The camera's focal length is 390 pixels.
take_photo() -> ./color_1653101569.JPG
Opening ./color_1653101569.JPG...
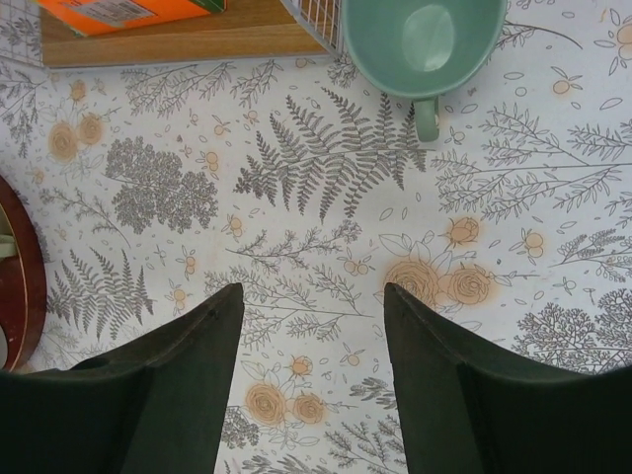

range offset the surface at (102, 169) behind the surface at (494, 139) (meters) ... 0.120
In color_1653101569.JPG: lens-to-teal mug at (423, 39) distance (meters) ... 0.261
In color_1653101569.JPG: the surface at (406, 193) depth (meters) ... 0.280
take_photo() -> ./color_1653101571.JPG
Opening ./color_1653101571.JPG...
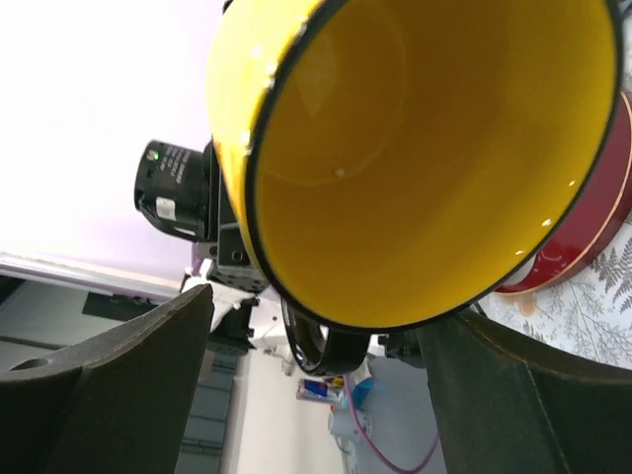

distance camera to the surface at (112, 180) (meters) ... 0.731
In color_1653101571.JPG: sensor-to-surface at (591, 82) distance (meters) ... 0.085
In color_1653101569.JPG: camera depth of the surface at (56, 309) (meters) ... 0.426
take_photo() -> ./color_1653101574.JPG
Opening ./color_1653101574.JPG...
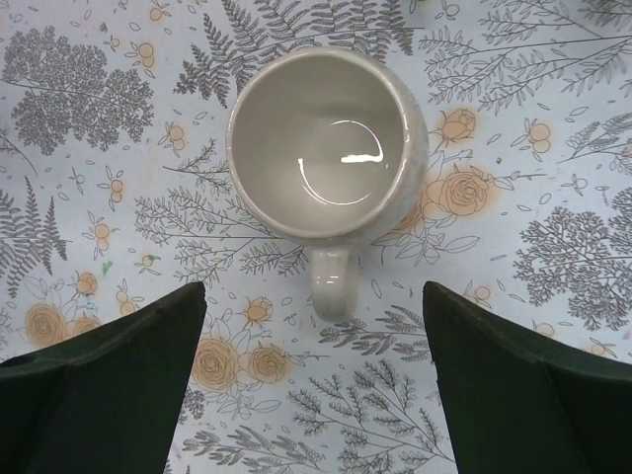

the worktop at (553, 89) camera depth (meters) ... 0.213
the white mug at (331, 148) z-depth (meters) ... 0.243
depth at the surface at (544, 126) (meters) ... 0.216
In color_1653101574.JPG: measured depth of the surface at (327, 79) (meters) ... 0.171
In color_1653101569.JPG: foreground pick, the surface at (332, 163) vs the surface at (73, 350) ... surface at (332, 163)
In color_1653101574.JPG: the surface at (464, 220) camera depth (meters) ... 0.231
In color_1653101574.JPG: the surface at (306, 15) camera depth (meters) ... 0.237
